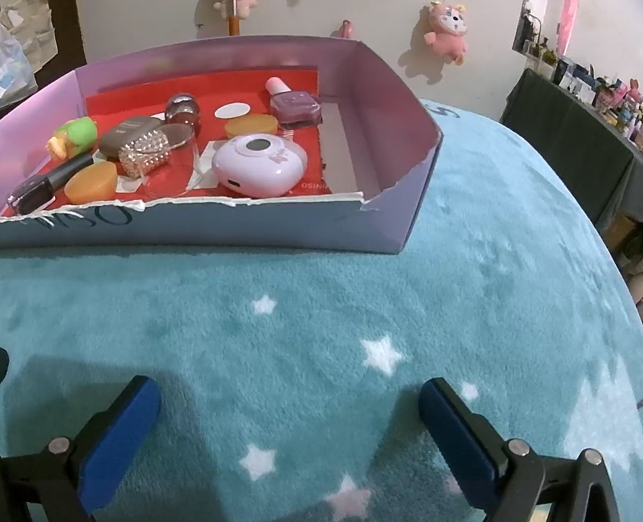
Which is more close to camera, the point at (391, 153) or the shallow lilac cardboard box at (197, 230)?
Answer:
The shallow lilac cardboard box at (197, 230).
What's the distance to the teal cloth at (340, 325) from the camera position?
Answer:
12.7 centimeters.
I want to know how far the point at (285, 366) is from the camera.
Answer:
11.3 centimeters.
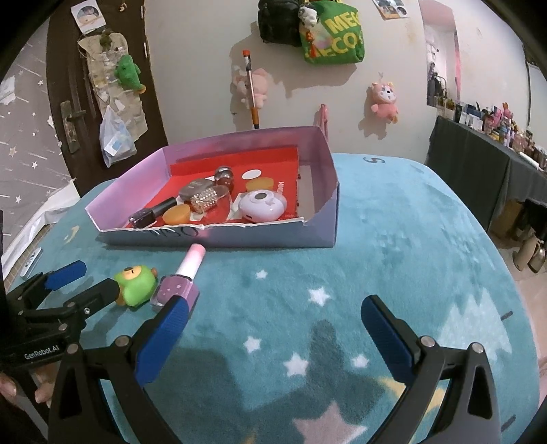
Which is more close to camera, the box at (328, 219) or the point at (301, 86)?
Answer:
The box at (328, 219).
What's the distance to the point at (344, 356) from the camera position?
Answer:
11.7 centimeters.
I want to know how far the point at (198, 152) is from the camera.
Answer:
35.7 centimeters.
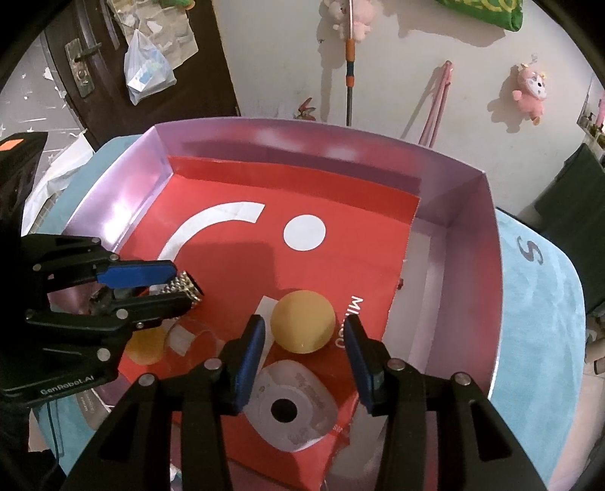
Which is more close to camera, the point at (174, 212) or the big box at (469, 242)?
Answer:
The big box at (469, 242).
What's the distance to the point at (194, 235) from the camera position?
Answer:
18.7 centimeters.
I want to know how far the point at (310, 236) is from the camera.
Answer:
17.1 centimeters.
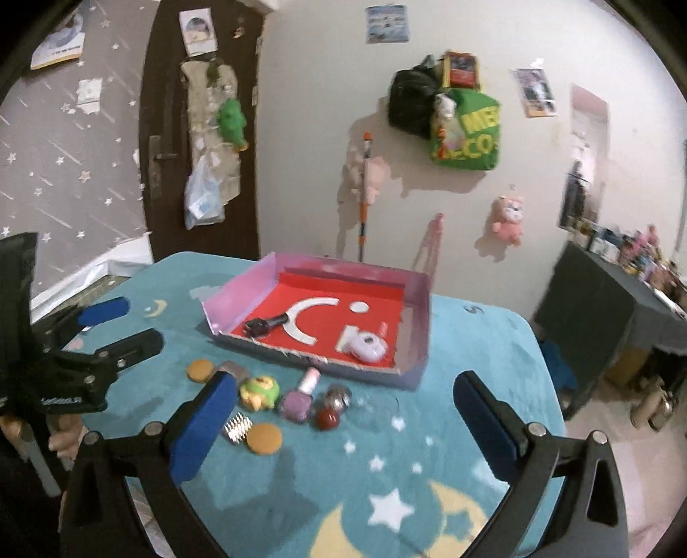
What's the distance to the purple nail polish bottle at (298, 396) from the camera position?
Answer:
28.1 centimeters.
I want to know how far the dark red ball at (328, 419) is from the camera.
Answer:
25.6 centimeters.
